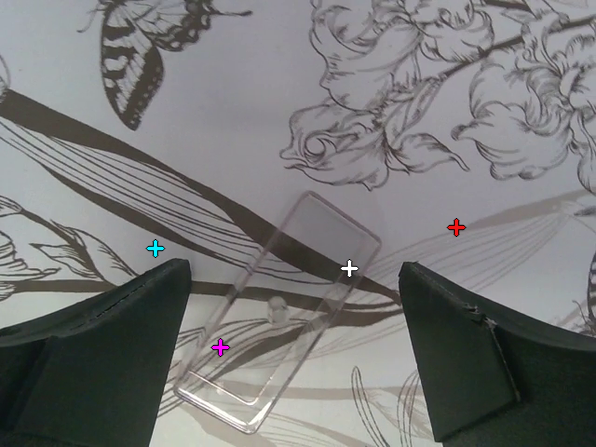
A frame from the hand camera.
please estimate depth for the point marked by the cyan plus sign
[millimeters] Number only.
150
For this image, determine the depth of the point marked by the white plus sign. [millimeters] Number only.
162
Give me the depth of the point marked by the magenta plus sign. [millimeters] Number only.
158
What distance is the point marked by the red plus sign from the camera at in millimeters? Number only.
167
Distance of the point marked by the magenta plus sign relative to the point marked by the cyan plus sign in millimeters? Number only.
51
